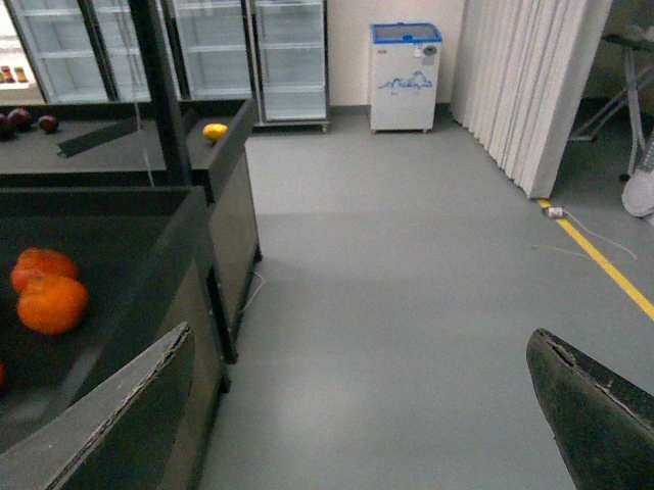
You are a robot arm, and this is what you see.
### Work out how far pixel column 597, row 442 is from the camera's viewpoint.
1) 5.4 centimetres
2) 7.8 centimetres
2

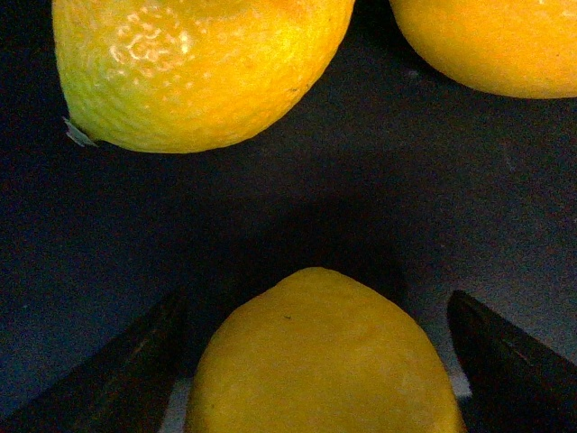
### Work out how far the lemon seen at column 318, row 370 is from the camera's viewpoint.
1) 4.2 centimetres
2) 6.5 centimetres
2

